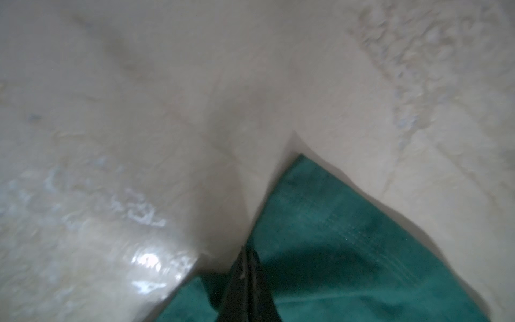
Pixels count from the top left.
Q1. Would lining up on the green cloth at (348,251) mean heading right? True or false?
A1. true

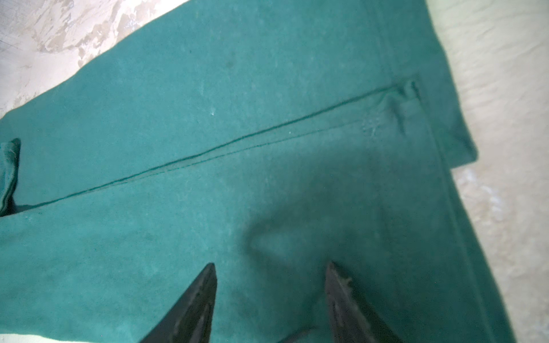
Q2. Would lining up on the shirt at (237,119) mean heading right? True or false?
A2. false

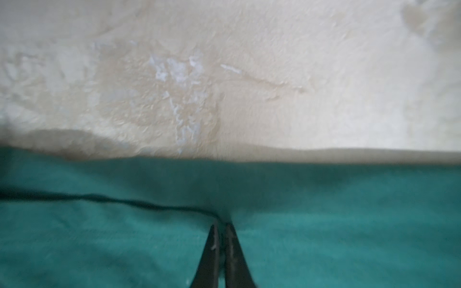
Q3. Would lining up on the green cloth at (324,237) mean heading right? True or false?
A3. true

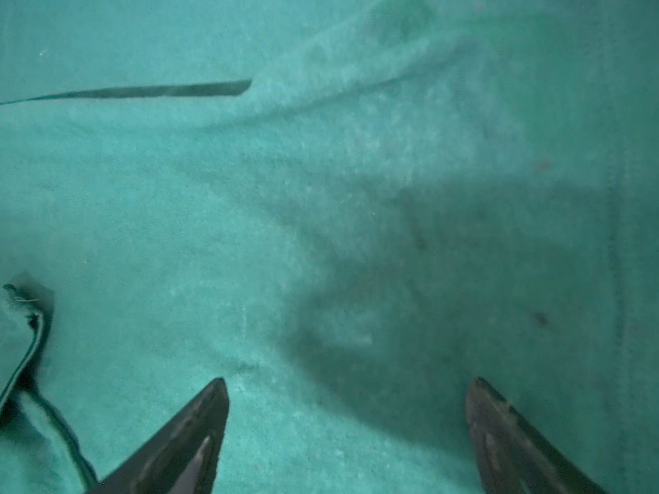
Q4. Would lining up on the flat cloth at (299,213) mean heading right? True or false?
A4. false

